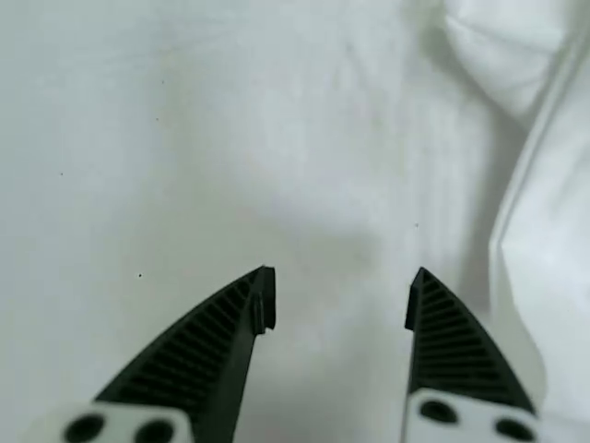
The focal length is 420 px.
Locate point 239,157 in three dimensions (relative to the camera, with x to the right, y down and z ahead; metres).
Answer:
(-0.023, -0.026, 0.171)

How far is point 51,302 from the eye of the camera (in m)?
0.223

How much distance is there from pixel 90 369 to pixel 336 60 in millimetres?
191

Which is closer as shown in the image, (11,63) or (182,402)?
(182,402)

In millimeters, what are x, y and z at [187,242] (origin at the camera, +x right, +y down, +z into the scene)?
(-48, 9, 185)

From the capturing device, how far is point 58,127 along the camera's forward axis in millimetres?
211

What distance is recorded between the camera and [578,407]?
0.131 metres

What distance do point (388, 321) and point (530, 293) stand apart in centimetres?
4.7

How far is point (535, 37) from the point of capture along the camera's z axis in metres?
0.127

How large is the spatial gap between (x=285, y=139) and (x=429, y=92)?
0.055 m

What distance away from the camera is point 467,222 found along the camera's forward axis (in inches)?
5.46

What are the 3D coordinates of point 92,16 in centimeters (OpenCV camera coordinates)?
(-9.5, -9.6, 19.6)

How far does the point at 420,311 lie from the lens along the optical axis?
112mm

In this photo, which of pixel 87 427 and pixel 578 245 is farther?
pixel 578 245

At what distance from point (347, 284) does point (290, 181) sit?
0.045 metres

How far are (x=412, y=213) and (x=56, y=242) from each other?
181 millimetres

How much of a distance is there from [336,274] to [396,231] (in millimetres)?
29

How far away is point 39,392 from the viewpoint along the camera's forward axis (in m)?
0.233

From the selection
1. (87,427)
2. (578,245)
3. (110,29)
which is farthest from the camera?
(110,29)

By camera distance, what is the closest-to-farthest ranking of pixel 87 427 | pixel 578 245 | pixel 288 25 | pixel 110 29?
1. pixel 87 427
2. pixel 578 245
3. pixel 288 25
4. pixel 110 29

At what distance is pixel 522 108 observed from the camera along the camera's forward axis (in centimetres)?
13.0

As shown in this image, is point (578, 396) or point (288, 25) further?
point (288, 25)

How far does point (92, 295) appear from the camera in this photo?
8.30 inches
